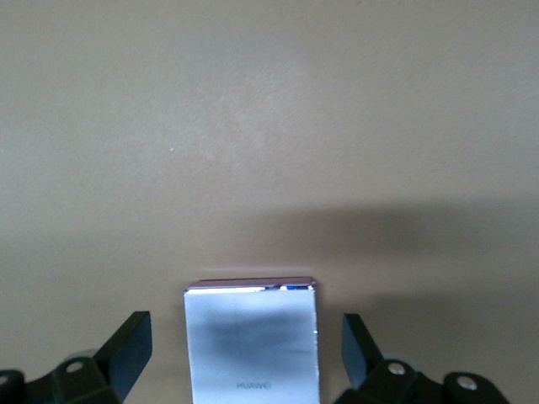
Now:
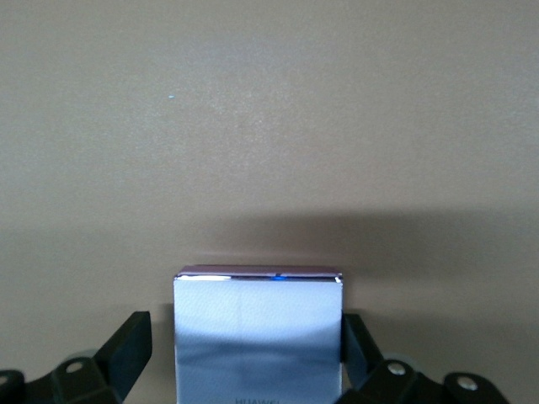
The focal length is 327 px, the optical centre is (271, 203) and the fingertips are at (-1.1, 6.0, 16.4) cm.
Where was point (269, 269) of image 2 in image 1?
[260, 281]
